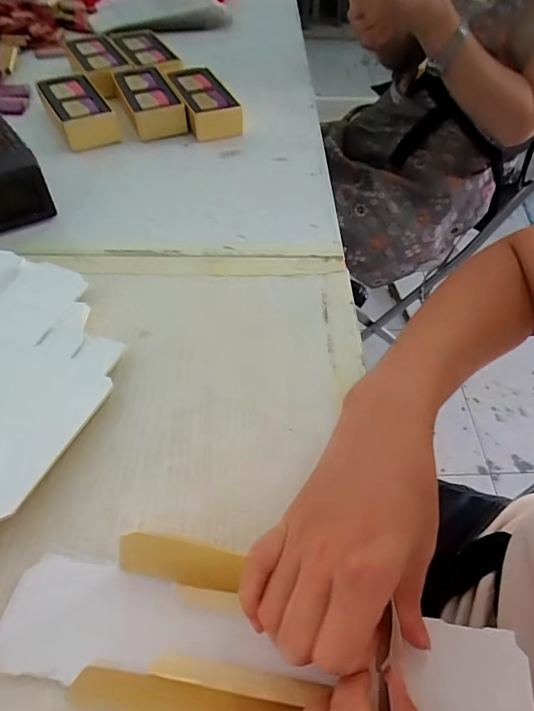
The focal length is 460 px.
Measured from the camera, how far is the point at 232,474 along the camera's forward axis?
0.276 meters

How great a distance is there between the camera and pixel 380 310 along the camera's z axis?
1.469m

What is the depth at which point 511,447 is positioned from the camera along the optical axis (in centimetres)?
119.4

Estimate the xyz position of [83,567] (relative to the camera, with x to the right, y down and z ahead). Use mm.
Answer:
(-96, 112, 241)

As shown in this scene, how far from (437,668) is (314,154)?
1.589 feet

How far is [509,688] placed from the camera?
20.7 centimetres

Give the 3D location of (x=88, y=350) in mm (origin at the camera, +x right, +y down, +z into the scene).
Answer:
(-123, -3, 320)

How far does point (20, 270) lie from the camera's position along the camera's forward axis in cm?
36.9

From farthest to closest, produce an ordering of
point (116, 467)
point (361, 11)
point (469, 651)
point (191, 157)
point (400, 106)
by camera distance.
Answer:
point (400, 106)
point (361, 11)
point (191, 157)
point (116, 467)
point (469, 651)

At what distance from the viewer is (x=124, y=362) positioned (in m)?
0.326

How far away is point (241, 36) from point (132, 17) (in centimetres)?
17.0

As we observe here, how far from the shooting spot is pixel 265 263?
39.9 cm

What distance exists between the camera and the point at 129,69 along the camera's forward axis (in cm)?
56.8

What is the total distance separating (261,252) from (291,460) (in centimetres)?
20.1

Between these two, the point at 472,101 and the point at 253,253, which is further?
the point at 472,101

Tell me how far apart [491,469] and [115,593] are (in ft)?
3.433

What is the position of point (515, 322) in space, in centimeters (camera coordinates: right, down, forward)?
(17.4, -2.3, 31.1)

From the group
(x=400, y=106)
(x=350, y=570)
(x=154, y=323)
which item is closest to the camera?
(x=350, y=570)

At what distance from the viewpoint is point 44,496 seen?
259 millimetres

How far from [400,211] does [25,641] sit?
76.2 cm

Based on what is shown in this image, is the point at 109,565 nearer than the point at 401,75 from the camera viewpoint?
Yes

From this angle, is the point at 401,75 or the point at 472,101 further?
the point at 401,75

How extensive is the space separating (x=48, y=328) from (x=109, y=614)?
0.662ft
